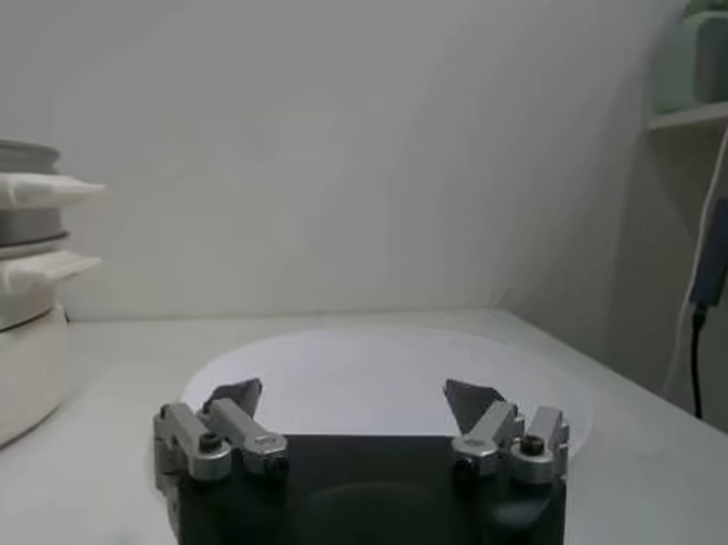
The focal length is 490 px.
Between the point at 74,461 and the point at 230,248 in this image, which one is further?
the point at 230,248

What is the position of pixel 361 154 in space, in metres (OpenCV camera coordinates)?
(-0.006, -0.169, 0.700)

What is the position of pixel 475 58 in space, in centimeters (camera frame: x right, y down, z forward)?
(15.7, -30.6, 70.4)

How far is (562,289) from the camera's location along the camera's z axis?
79.2cm

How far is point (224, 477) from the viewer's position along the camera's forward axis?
142mm

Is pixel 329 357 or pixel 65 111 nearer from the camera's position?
pixel 329 357

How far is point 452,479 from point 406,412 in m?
0.27

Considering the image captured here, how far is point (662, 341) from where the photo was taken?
84.2cm

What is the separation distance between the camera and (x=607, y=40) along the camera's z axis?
2.412ft

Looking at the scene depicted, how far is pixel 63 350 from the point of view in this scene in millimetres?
403

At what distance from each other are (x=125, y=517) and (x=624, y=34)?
0.86 meters

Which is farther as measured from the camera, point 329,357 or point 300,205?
point 300,205

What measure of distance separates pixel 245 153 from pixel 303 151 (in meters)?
0.08

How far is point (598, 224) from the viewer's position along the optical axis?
784 millimetres

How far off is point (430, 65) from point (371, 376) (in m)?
0.46

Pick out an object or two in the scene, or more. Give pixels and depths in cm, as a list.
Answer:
- plate (384, 373): 49.2 cm

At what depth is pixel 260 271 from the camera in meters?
0.70

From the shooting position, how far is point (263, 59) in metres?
0.66
